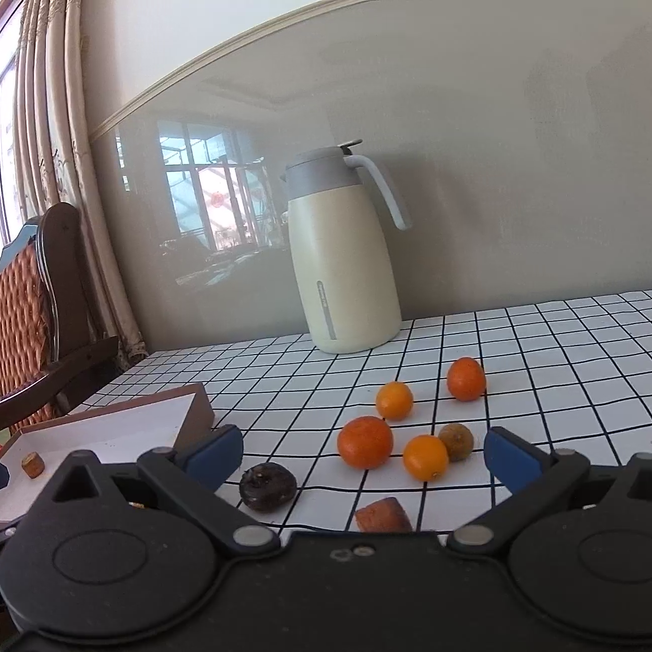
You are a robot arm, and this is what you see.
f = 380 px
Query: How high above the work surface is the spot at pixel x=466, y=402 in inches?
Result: Roughly 0.0 inches
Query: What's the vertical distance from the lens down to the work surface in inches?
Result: Roughly 7.3 inches
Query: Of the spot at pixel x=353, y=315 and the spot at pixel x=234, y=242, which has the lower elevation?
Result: The spot at pixel x=353, y=315
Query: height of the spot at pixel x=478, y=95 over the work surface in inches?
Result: Roughly 12.5 inches
